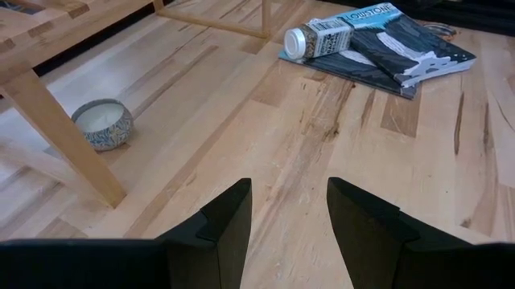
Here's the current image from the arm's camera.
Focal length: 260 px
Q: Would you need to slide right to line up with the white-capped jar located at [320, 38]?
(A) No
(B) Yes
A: (B)
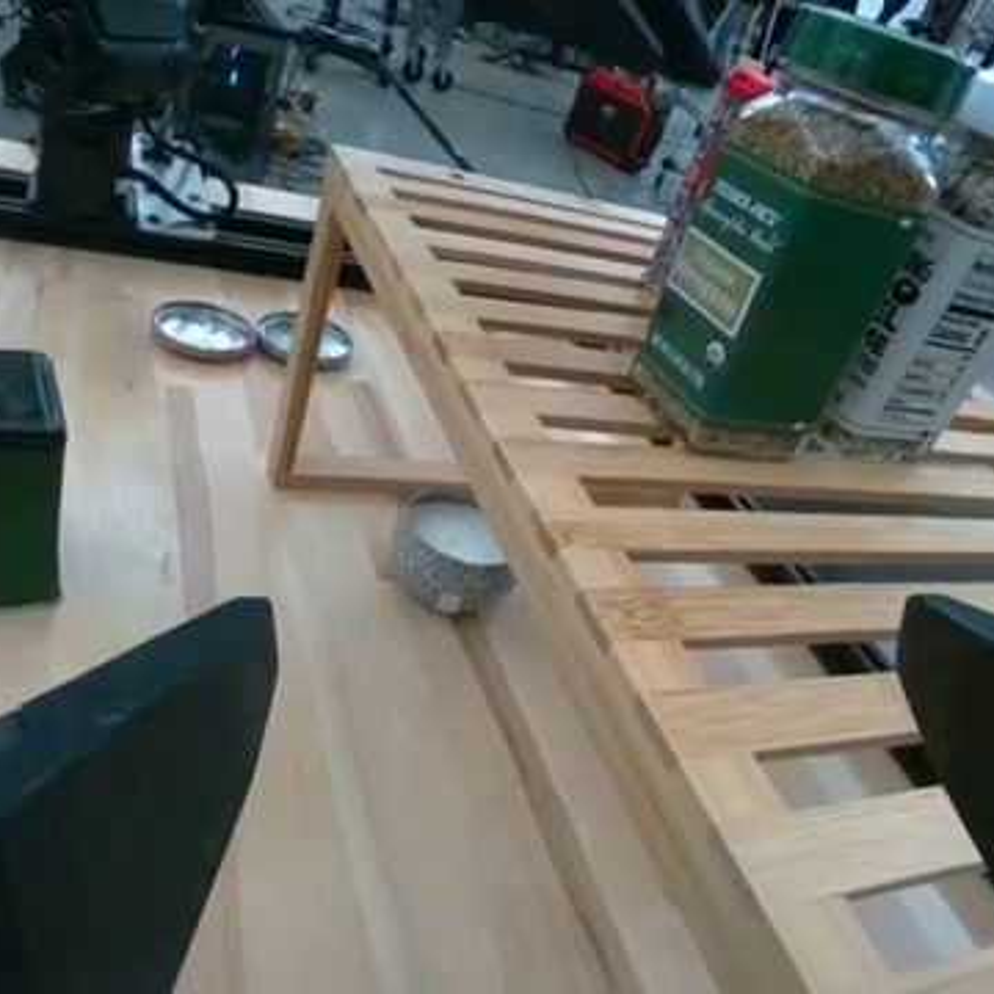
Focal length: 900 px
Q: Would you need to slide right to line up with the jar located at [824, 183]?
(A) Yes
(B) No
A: (A)
